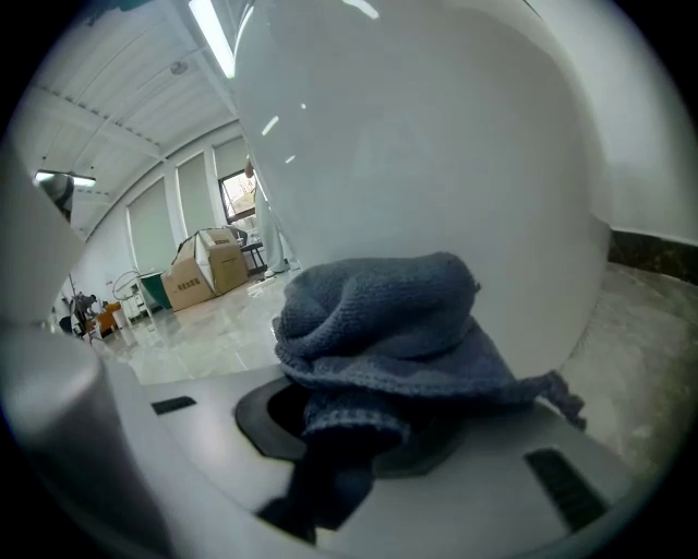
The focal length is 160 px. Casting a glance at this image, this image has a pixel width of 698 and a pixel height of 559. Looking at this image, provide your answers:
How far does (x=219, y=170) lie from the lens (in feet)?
6.95

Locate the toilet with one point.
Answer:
(436, 143)

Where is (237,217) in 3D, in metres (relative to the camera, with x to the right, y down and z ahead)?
(-2.043, -1.015, 2.442)

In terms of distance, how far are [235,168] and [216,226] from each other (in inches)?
41.15

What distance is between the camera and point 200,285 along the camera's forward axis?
1.21 meters

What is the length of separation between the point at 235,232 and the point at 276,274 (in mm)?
1145

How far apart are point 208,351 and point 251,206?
2.83m

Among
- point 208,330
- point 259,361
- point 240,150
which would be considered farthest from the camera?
point 240,150

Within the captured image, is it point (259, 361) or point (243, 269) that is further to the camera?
point (243, 269)

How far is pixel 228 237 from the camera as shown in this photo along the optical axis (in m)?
1.53

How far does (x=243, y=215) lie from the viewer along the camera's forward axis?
8.050 feet

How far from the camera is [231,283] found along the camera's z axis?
4.861 ft

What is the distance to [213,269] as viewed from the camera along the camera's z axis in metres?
1.23

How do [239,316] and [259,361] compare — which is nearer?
[259,361]

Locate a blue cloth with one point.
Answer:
[382,318]

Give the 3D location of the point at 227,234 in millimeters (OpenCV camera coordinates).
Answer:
(-1403, -463, 1535)

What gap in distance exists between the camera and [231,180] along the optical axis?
2.25 m

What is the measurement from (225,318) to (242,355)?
432 millimetres

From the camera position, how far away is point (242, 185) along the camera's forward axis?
7.599 feet
